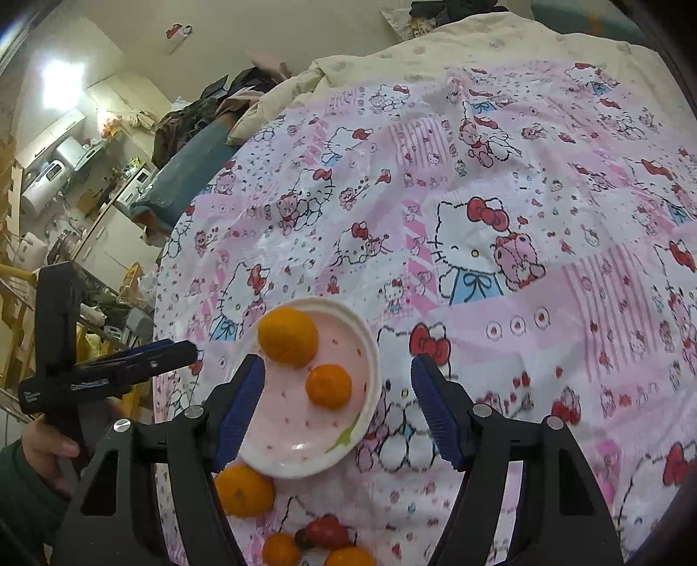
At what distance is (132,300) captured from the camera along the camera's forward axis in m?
1.660

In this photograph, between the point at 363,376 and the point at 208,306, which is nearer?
the point at 363,376

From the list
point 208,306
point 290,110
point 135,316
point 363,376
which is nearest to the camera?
point 363,376

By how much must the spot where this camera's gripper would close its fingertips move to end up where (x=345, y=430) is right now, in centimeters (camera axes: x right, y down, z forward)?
(0.6, 9.1, 9.1)

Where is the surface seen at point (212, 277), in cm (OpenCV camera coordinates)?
(-21.6, -2.1, 43.0)

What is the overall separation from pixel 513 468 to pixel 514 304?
139mm

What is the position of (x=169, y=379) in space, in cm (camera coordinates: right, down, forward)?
(-27.3, 14.6, 35.7)

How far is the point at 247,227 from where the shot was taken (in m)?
0.443

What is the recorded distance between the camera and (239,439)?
0.080 meters

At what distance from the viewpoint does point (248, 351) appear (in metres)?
0.317

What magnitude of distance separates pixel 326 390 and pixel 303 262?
0.181 meters

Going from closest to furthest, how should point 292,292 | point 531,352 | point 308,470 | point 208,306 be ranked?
point 531,352, point 308,470, point 292,292, point 208,306

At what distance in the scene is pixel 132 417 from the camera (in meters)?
1.035

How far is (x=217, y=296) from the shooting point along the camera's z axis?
406mm

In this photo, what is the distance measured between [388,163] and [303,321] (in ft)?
0.827

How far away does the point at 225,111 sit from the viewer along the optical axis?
0.697m

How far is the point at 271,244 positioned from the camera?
0.415 meters

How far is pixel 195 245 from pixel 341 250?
336 mm

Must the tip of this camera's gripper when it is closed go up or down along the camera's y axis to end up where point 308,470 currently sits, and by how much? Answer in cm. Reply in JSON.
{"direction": "down", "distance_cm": 12.1}

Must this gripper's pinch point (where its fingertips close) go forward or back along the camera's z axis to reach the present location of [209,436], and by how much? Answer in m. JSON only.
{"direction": "back", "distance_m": 0.063}

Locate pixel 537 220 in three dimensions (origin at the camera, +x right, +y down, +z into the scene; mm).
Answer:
(200, -70, 209)

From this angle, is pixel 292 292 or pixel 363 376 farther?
pixel 292 292

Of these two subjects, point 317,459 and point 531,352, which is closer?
point 531,352

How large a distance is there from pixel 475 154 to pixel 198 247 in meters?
0.508

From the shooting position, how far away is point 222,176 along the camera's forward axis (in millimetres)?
514

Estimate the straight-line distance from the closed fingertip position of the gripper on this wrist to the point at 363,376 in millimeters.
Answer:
124

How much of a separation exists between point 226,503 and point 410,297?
282 millimetres
